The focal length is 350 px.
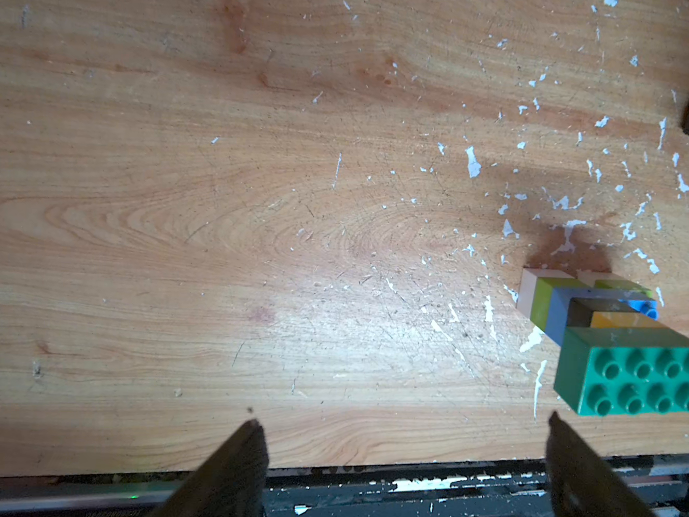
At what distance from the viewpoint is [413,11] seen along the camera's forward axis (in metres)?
0.205

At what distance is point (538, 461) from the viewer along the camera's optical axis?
0.296 m

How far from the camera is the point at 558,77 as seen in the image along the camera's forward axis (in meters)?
0.214

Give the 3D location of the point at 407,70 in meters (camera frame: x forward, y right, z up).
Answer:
(0.214, 0.041, 0.112)

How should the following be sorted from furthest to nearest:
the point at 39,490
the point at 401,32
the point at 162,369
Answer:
the point at 39,490 → the point at 162,369 → the point at 401,32

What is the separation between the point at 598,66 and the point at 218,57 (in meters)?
0.249

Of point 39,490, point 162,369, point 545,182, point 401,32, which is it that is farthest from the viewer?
point 39,490

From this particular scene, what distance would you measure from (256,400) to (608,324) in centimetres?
23.2

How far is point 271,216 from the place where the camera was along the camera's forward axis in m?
0.237

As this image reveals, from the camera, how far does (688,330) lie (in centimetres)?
26.4

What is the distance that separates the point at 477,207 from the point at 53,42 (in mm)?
262

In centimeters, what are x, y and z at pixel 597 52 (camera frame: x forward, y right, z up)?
(20.9, 17.4, 13.4)

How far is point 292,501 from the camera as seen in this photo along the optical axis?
0.295m

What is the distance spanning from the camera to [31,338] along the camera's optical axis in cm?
25.4

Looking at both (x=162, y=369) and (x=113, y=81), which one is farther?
(x=162, y=369)

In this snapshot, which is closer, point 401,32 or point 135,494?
point 401,32

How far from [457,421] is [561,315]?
12.6 cm

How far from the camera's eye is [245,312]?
0.253 m

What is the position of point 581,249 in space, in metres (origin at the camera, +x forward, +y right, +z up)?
(0.244, 0.184, 0.007)

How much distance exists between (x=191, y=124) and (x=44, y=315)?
144 millimetres

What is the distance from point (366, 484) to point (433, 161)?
0.246 m

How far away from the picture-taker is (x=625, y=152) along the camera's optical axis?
0.226 metres
